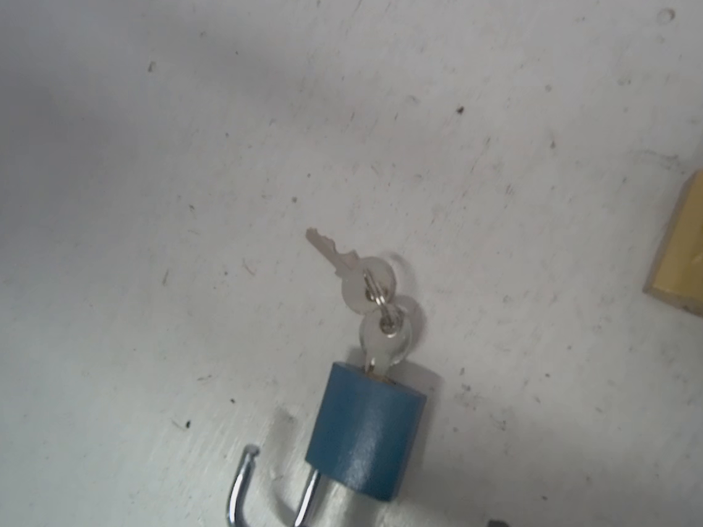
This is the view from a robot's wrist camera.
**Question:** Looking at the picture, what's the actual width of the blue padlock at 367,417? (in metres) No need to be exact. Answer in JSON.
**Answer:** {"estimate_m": 0.02}

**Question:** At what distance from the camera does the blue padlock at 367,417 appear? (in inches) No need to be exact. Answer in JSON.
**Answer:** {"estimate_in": 4}

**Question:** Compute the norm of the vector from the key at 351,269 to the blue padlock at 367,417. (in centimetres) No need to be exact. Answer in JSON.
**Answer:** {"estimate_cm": 4}

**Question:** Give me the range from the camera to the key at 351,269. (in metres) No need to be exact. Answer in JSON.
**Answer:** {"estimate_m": 0.11}

